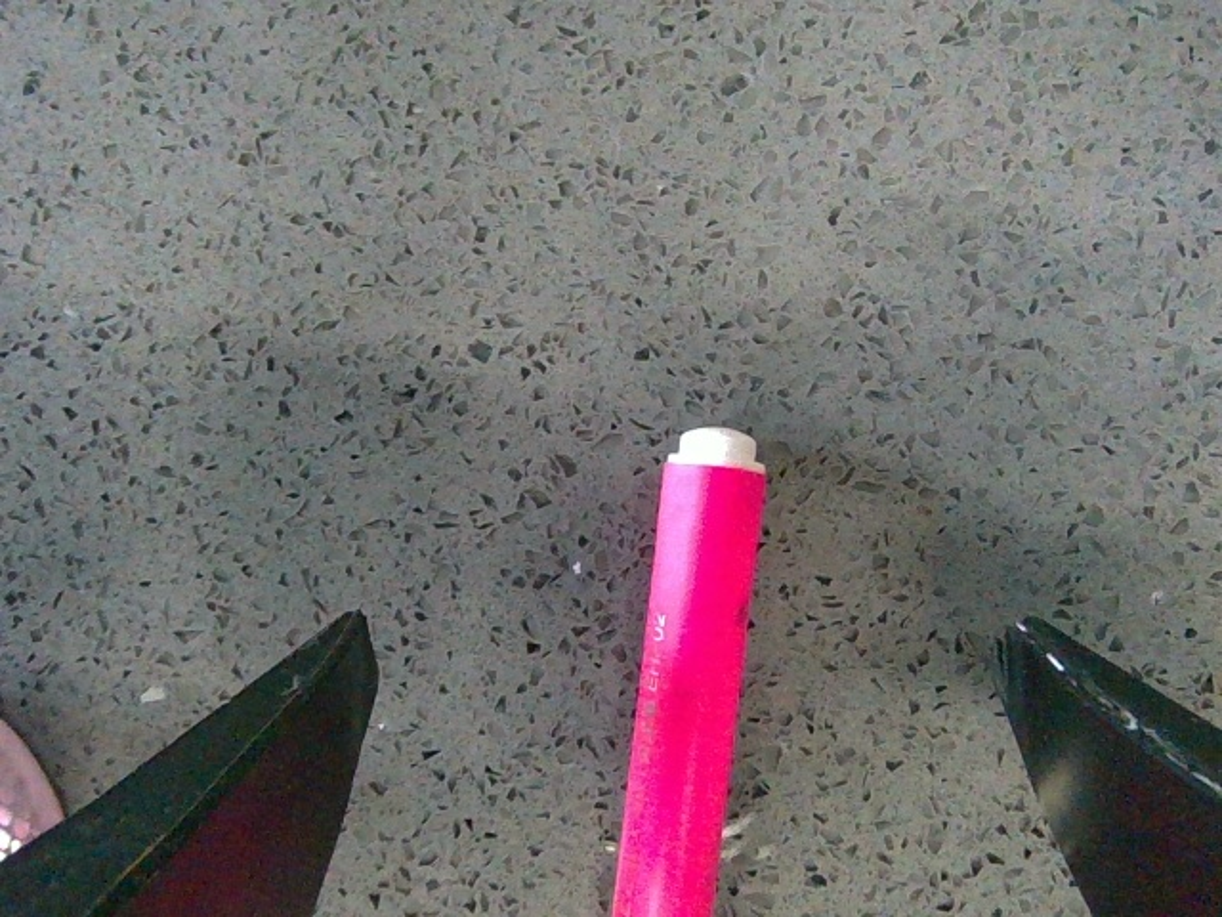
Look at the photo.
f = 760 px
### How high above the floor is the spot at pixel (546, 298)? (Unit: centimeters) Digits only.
0.0

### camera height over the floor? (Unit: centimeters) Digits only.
12.1

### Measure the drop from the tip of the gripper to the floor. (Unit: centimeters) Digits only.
1.9

